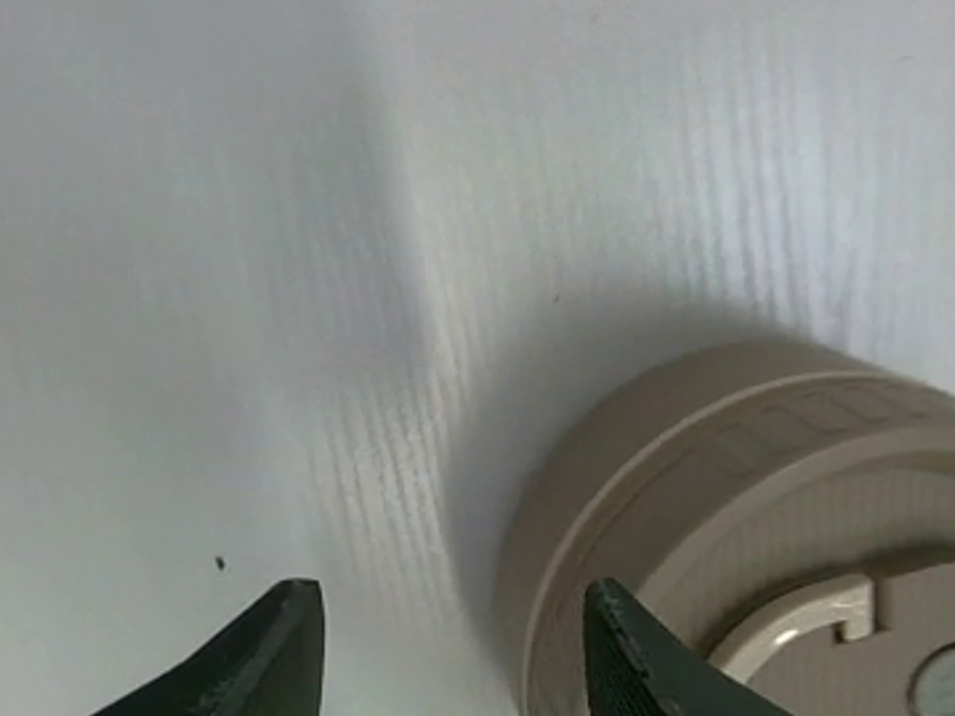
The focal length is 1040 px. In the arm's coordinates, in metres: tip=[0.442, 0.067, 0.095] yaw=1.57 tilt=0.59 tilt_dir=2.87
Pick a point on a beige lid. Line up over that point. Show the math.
Beige lid: at (889, 562)
Where the gripper would land: (386, 453)
Gap right in the image ≈ 0.081 m
Gap up in the image ≈ -0.007 m
Image right, in the arm's axes = (cos(yaw), sin(yaw)) = (cos(1.57), sin(1.57)) = (0.001, 1.000)
Image up, in the arm's axes = (-sin(yaw), cos(yaw)) = (-1.000, 0.001)
Move = gap right × image right + gap up × image up = 0.081 × (0.001, 1.000) + (-0.007) × (-1.000, 0.001) = (0.007, 0.081) m
Goal = tip + move = (0.442, 0.067) + (0.007, 0.081) = (0.449, 0.148) m
Length of the move = √(0.007² + 0.081²) = 0.081 m
Lined up before the move (within 0.02 m)? 0.081 ≥ 0.02, so no
